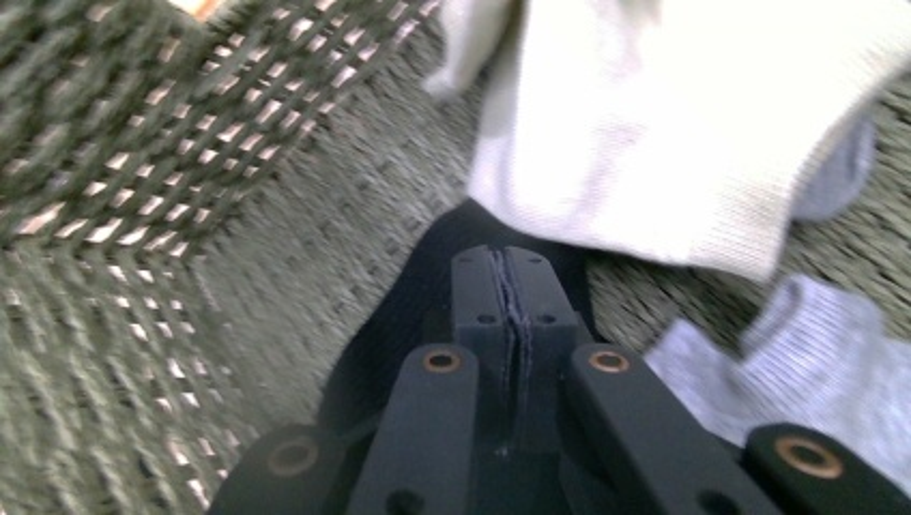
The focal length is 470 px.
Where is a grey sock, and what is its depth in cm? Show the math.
Position in the image: (836, 183)
Opposite edges: (809, 219), (875, 135)
Size in the image = √((875 − 809)² + (219 − 135)²) = 107 px
True size ≈ 3.0 cm
Distance from the camera = focal length × true size / size in the image = 470 × 3.0 / 107 = 13.2 cm
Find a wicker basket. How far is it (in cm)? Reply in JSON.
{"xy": [188, 295], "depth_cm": 18.2}
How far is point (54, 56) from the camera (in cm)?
10.6
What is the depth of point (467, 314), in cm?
8.5
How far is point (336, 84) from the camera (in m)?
0.172
